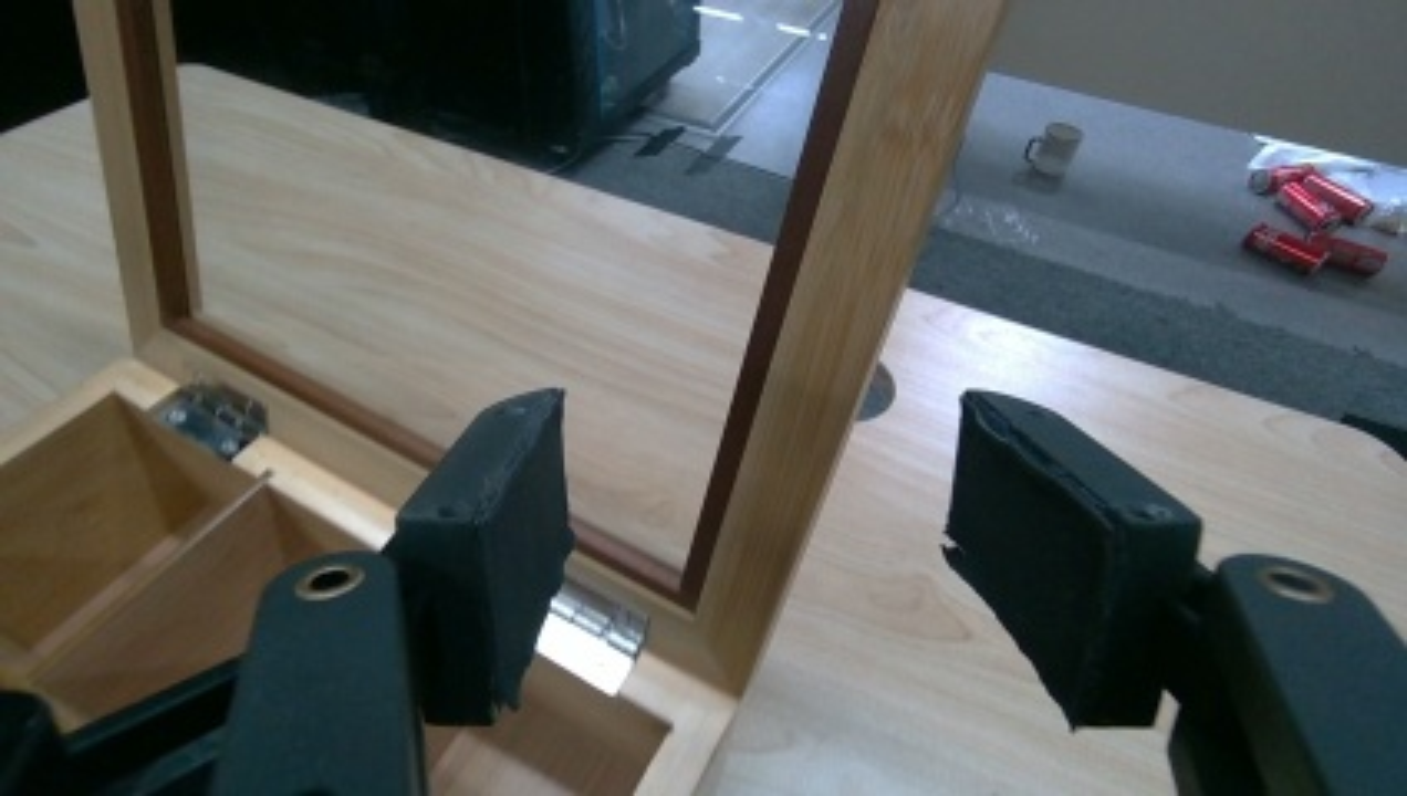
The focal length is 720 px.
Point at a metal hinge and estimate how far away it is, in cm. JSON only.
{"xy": [207, 409], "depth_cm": 22.6}
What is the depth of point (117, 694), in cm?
19.0
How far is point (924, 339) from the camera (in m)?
0.371
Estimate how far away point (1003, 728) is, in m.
0.243
